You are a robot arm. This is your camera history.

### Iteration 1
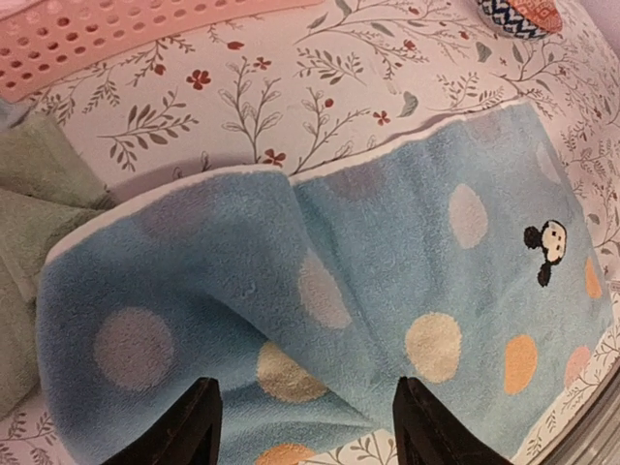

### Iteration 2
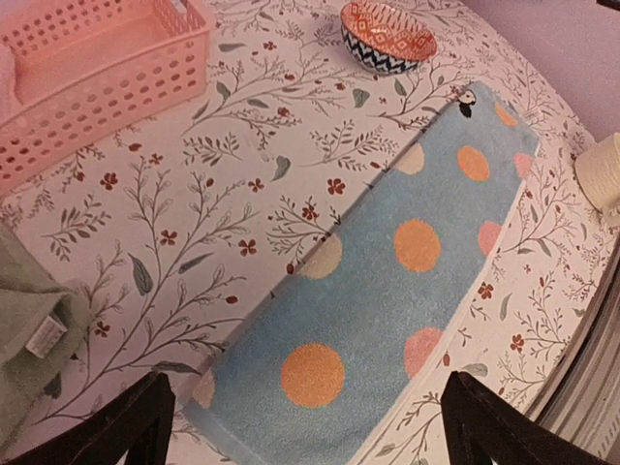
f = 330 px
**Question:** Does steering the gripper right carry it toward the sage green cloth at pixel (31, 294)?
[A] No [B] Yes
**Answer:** A

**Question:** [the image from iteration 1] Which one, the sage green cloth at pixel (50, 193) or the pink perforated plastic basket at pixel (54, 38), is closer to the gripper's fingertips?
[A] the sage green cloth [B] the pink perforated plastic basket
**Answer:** A

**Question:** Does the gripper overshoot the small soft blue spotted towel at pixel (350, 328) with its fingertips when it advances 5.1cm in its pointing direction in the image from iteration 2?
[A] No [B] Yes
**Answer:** A

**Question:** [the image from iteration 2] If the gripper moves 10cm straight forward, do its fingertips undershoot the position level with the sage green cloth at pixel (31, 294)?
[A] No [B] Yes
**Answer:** A

